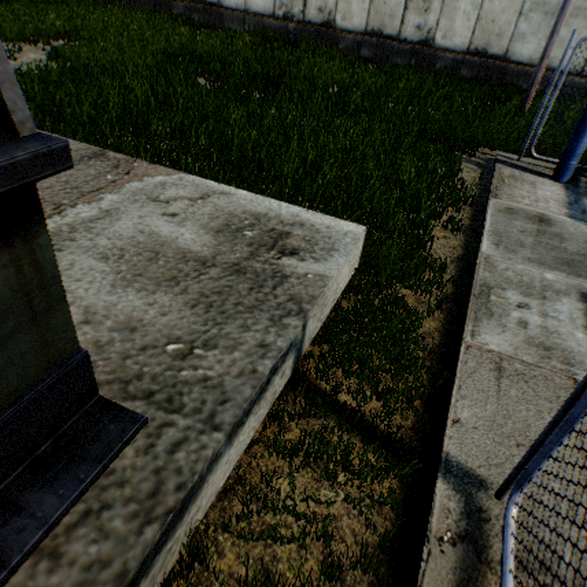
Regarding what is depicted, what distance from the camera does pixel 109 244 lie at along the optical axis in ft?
12.7

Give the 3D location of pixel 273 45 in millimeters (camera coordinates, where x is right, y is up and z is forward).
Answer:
(-673, 8493, 15494)

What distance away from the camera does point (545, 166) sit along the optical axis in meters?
8.67

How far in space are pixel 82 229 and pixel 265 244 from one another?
1652mm

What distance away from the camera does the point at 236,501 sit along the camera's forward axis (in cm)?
284

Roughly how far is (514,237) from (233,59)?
1051 cm

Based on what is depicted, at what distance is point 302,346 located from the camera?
11.8 feet

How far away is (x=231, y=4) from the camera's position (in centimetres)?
1768

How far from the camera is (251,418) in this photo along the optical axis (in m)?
2.87

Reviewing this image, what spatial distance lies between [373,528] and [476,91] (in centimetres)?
1440

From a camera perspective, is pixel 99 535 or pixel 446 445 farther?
pixel 446 445

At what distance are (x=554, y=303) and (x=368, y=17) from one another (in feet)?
49.1

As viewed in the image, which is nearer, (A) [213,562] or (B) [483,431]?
(A) [213,562]

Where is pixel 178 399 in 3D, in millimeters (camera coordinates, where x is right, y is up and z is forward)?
(-685, -644, 2618)

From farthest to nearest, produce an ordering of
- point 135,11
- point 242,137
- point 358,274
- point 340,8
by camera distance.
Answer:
point 135,11, point 340,8, point 242,137, point 358,274

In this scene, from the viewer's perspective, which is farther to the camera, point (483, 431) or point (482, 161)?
point (482, 161)

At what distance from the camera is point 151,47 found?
1293 cm

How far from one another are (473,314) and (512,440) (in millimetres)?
1532

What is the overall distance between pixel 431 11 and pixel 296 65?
5.84 m

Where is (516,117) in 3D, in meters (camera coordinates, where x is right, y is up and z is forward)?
(5.33, 4.18, 10.58)

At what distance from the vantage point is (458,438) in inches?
126

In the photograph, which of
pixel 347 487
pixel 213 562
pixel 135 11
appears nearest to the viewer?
pixel 213 562

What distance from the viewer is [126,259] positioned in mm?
3724
